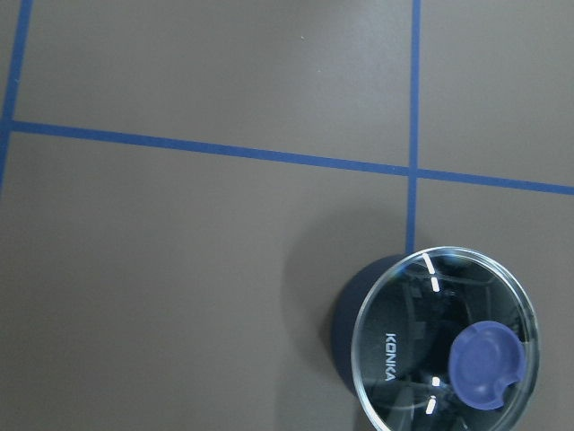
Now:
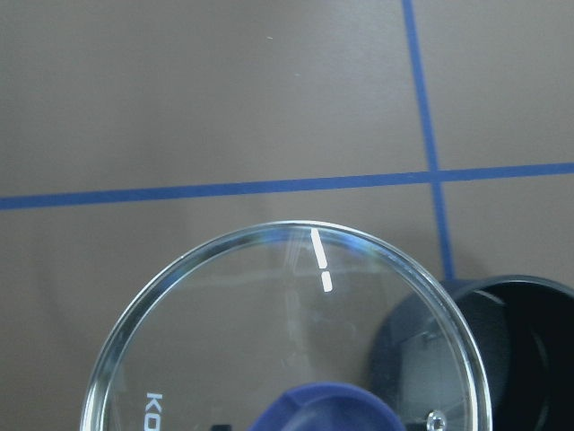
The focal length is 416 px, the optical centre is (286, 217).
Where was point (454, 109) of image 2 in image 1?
[436, 123]
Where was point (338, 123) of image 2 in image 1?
[346, 116]
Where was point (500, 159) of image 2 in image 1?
[464, 168]
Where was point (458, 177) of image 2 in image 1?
[431, 176]
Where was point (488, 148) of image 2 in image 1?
[456, 158]
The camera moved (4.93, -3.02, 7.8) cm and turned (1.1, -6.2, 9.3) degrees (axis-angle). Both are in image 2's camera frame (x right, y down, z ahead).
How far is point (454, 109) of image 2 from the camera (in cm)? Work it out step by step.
Match in image 1: (436, 123)
Lens distortion: small
Without the rotation = (436, 123) rotated by (-1.1, 6.2, -9.3) degrees = (470, 100)
Shift in x = 470 − 454 = 16 px
Pixels from centre = 470 − 286 = 184 px
Depth = (focal length × move right − pixels from centre × move ahead) ÷ shift = (416 × 4.93 − 184 × 7.8) ÷ 16 = (2050.88 − 1435.2) ÷ 16 = 615.68 ÷ 16 = 38.5 cm
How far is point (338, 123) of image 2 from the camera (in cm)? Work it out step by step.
Match in image 1: (346, 116)
Lens distortion: small
Without the rotation = (346, 116) rotated by (-1.1, 6.2, -9.3) degrees = (375, 110)
Shift in x = 375 − 338 = 37 px
Pixels from centre = 375 − 286 = 89 px
Depth = (focal length × move right − pixels from centre × move ahead) ÷ shift = (416 × 4.93 − 89 × 7.8) ÷ 37 = (2050.88 − 694.2) ÷ 37 = 1356.68 ÷ 37 = 36.7 cm
